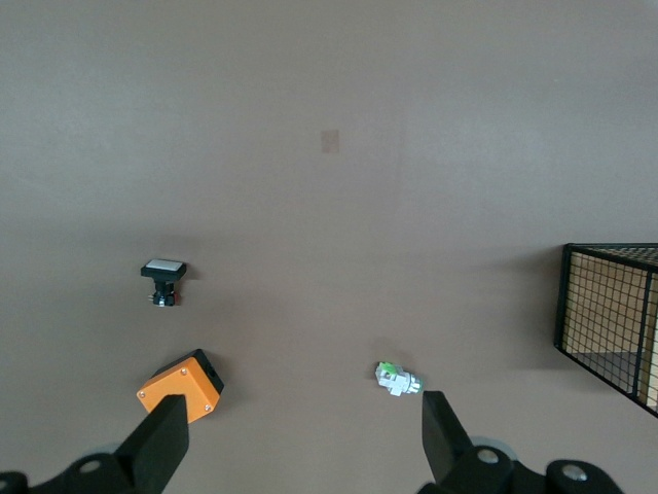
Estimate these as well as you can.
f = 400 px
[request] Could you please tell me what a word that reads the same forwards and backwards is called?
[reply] A palindrome.
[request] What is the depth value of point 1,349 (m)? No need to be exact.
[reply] 0.57 metres
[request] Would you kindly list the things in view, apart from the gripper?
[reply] An orange and black block, a small black device with a grey top, a small white and green item, and a black wire mesh basket.
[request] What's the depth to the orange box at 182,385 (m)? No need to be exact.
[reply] 0.52 metres
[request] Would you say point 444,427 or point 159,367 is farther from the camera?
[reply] Point 159,367
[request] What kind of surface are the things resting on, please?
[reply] They are resting on a plain, smooth grey surface.
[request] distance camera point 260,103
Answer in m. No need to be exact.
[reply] 0.52 metres
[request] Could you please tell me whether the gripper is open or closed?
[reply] It looks open.
